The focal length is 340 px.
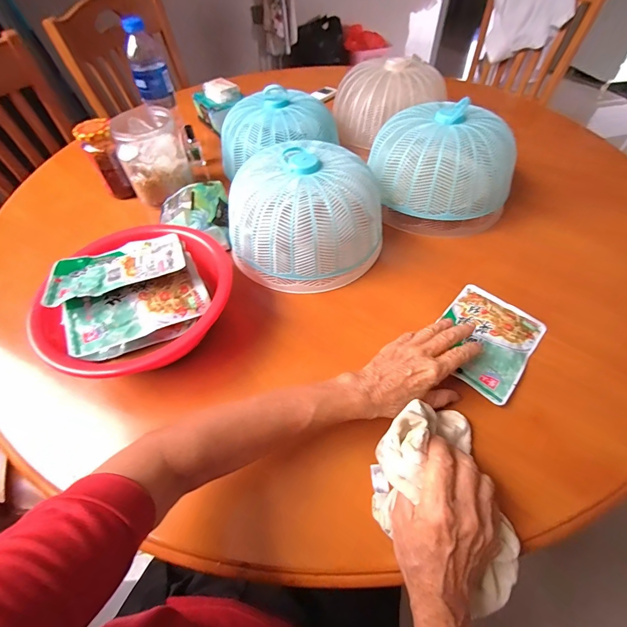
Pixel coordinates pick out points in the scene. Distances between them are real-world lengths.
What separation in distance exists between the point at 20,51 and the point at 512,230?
4.031ft

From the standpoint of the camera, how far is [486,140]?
0.487 metres

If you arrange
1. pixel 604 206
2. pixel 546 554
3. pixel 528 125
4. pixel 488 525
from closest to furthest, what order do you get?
pixel 488 525 → pixel 604 206 → pixel 528 125 → pixel 546 554

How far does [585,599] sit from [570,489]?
1163 millimetres

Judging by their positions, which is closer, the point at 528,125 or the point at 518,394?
the point at 518,394

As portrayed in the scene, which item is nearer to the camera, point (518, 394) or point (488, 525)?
point (488, 525)

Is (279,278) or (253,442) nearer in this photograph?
(253,442)

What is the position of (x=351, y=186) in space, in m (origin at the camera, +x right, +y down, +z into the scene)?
(0.051, -0.172, 0.459)

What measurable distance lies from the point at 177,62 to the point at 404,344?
1506 mm

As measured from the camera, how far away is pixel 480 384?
0.389 m

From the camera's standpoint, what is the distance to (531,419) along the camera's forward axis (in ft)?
1.197

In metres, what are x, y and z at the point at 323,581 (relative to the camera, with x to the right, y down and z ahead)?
(0.009, 0.241, 0.305)

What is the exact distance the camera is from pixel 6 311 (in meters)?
0.493

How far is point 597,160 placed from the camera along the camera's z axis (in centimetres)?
72.3

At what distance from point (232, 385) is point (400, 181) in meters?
0.389

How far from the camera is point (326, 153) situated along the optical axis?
0.497 meters

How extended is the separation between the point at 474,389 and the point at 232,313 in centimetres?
31.6

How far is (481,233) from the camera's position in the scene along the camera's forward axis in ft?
1.800

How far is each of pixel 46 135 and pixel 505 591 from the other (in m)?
1.490

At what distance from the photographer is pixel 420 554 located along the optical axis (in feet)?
0.880

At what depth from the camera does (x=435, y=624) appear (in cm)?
25.4

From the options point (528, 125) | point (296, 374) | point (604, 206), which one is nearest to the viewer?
point (296, 374)

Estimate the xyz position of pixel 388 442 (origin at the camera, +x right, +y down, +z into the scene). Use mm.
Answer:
(71, 121, 319)
